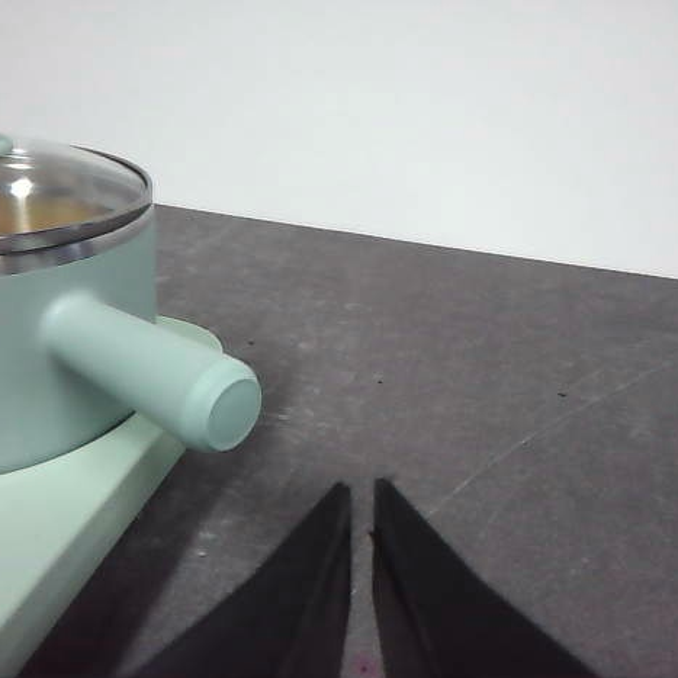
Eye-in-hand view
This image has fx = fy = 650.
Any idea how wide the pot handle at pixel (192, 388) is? Around 2.8 centimeters.
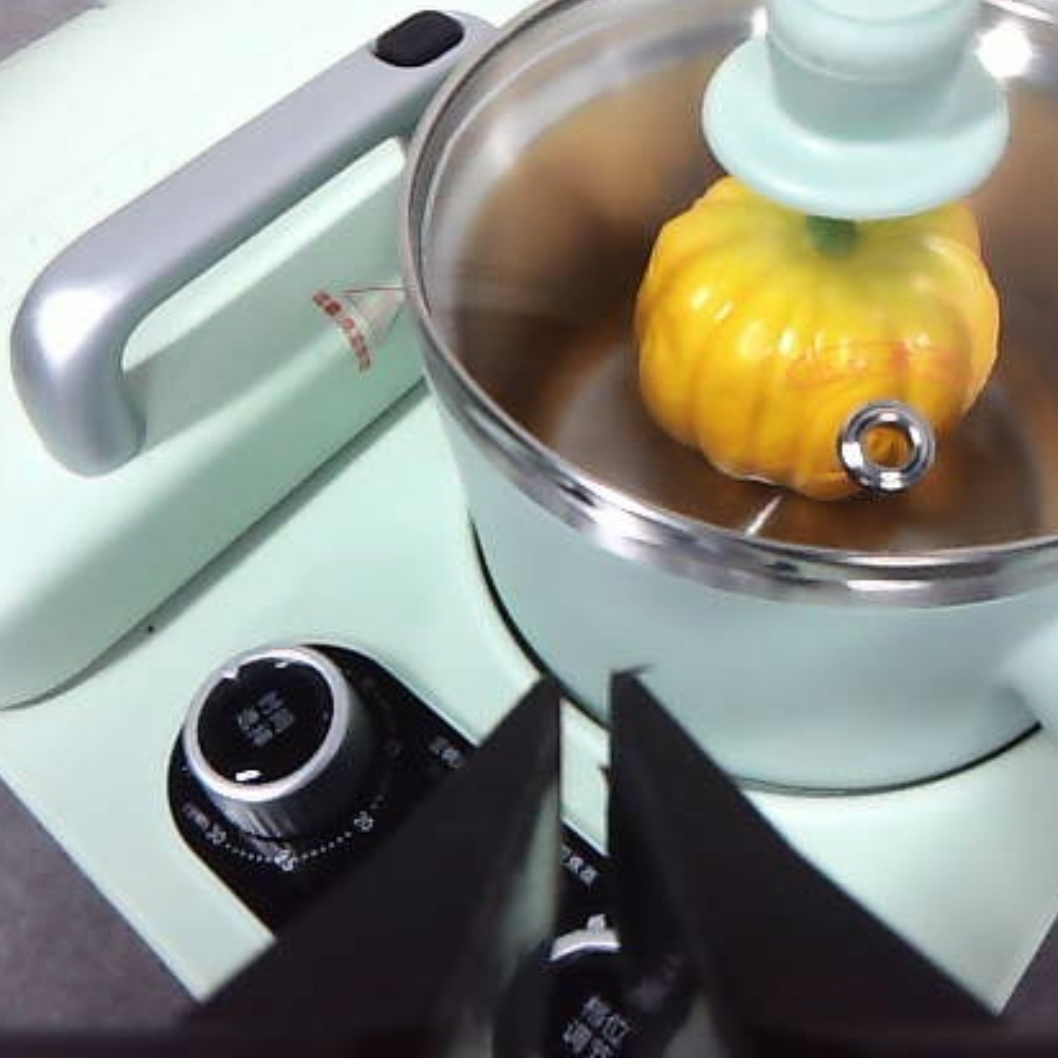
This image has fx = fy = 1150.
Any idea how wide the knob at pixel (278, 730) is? Around 3.8 centimeters.
